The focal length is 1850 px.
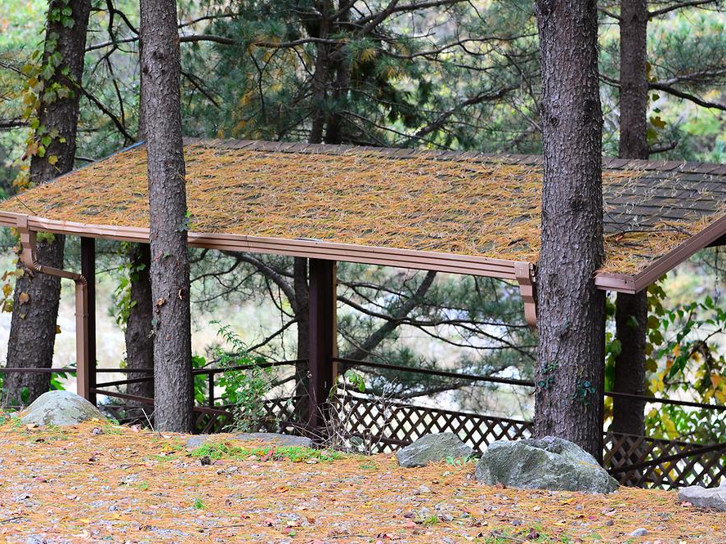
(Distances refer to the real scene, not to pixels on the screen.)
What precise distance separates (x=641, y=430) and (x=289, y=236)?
7474mm

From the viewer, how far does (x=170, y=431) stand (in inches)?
636

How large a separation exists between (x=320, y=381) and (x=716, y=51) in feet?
31.0

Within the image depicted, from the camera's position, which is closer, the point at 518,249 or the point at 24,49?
the point at 518,249

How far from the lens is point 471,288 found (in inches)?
1130

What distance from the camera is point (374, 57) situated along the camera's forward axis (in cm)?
2306

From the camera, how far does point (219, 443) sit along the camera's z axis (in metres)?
13.5

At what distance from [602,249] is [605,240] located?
1.66 ft

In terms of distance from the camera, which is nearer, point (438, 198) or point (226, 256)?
point (438, 198)

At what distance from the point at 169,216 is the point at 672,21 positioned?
36.4 m

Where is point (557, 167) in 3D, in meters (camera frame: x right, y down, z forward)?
(1.38, -0.74, 13.15)

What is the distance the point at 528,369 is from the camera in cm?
2708

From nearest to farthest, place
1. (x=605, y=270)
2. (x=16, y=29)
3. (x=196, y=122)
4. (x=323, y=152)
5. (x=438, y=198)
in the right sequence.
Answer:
(x=605, y=270) < (x=438, y=198) < (x=323, y=152) < (x=196, y=122) < (x=16, y=29)

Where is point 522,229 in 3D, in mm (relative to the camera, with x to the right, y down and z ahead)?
(1216, -320, 14117)

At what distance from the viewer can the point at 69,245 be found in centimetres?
2788

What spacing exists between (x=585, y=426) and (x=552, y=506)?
2670 millimetres

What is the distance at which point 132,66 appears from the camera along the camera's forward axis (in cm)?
4853

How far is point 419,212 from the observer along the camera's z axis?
50.5 ft

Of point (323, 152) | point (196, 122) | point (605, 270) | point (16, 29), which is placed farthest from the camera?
point (16, 29)

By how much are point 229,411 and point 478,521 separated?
8209 mm

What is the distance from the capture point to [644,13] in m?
20.8

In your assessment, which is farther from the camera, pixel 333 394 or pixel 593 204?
pixel 333 394

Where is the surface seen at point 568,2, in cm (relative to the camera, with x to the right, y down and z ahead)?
(143, -188, 1295)
